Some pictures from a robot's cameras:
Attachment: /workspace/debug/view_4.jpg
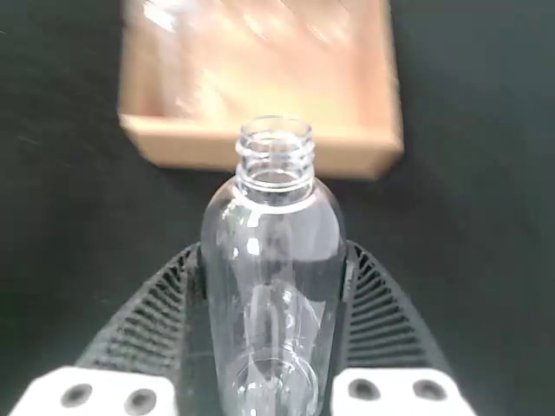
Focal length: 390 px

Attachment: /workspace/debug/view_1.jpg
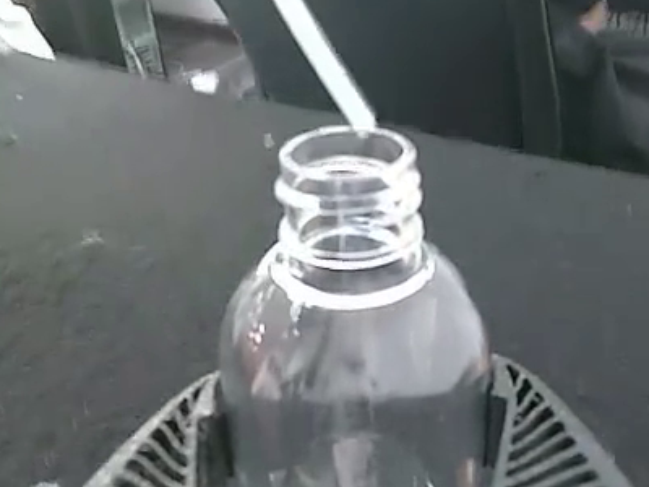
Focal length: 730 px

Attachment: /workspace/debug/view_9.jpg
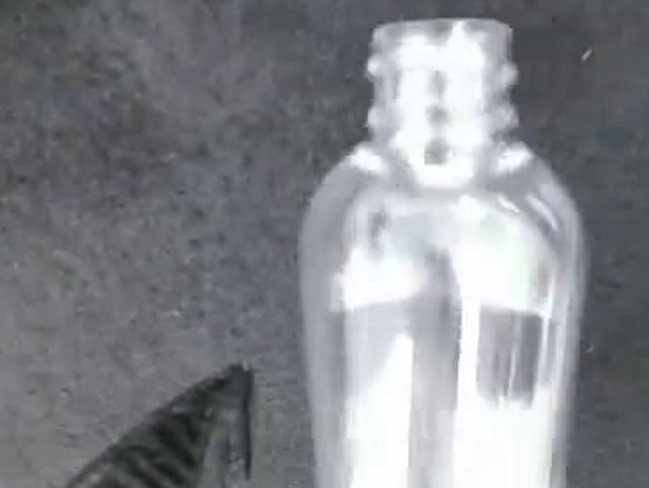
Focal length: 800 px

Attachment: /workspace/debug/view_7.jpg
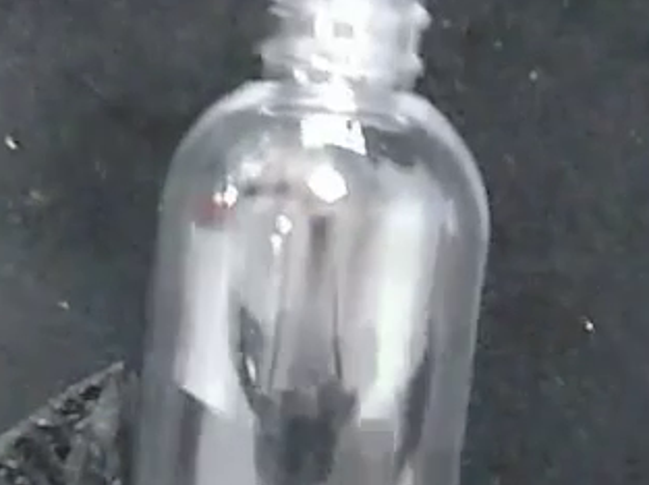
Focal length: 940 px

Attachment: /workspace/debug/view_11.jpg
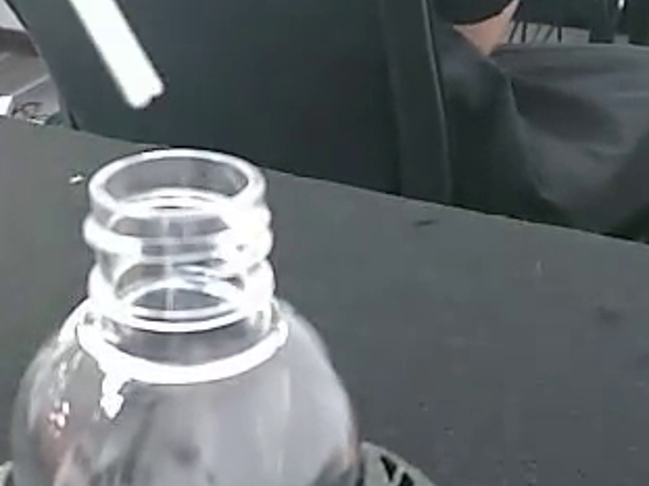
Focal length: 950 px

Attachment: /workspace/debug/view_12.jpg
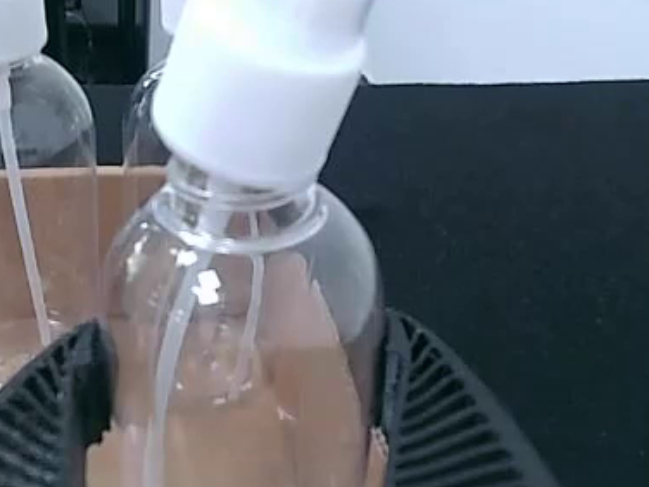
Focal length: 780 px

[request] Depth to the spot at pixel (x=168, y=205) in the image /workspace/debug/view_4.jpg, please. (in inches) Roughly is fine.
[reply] 10 inches
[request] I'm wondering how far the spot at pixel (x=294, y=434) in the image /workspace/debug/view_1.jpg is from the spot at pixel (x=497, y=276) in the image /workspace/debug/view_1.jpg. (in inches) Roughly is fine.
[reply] 12 inches
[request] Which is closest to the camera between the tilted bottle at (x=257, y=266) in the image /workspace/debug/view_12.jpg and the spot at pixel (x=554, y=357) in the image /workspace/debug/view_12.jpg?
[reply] the tilted bottle at (x=257, y=266) in the image /workspace/debug/view_12.jpg
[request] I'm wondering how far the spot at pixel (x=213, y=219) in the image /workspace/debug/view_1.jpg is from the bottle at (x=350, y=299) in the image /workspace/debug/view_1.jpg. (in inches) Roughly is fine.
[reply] 14 inches
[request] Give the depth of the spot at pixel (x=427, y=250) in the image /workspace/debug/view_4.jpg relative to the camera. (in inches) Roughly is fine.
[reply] 10 inches
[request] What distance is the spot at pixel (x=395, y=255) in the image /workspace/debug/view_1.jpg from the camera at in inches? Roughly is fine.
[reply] 4 inches
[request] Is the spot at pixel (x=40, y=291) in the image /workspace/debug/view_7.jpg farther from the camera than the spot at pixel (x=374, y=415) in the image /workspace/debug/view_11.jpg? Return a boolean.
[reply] false
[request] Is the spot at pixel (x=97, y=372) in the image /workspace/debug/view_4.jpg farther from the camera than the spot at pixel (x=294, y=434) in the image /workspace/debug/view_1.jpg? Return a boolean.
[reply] false
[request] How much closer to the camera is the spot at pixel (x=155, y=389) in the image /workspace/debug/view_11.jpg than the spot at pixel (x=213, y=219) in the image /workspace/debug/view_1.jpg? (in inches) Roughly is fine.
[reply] 14 inches
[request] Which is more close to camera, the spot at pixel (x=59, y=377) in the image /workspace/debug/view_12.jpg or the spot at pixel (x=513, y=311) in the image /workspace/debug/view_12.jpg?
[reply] the spot at pixel (x=59, y=377) in the image /workspace/debug/view_12.jpg
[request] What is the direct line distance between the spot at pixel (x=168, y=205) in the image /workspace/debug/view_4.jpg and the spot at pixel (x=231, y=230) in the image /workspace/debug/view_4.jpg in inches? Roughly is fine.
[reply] 6 inches
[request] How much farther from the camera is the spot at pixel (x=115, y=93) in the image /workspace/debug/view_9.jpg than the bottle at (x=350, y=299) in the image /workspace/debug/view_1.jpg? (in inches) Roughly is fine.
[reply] 1 inch
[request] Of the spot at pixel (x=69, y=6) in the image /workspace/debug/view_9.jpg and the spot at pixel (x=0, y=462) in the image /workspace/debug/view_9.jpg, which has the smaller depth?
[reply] the spot at pixel (x=69, y=6) in the image /workspace/debug/view_9.jpg
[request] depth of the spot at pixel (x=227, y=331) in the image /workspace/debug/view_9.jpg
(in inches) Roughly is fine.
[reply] 6 inches
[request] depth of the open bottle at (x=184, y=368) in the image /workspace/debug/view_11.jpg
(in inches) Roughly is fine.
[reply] 4 inches
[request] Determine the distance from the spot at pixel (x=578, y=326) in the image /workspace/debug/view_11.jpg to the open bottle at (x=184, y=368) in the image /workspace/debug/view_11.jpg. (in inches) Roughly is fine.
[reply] 13 inches
